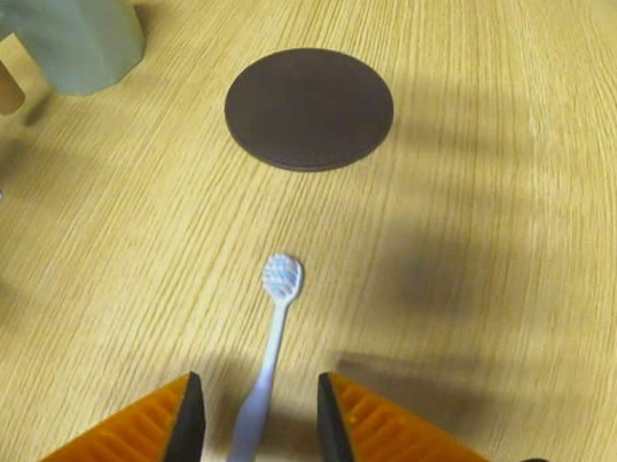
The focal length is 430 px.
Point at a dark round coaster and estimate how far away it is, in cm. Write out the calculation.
Pixel: (307, 98)
Endpoints: (225, 109), (392, 109)
Size in the image = 392 - 225 = 167 px
Actual size ≈ 8.7 cm
Distance = focal length · actual size / size in the image = 430 · 8.7 / 167 = 22.4 cm
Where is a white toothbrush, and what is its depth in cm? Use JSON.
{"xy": [283, 272], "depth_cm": 16.8}
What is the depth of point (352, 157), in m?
0.196
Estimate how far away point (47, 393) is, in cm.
15.4
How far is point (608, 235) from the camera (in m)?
0.159
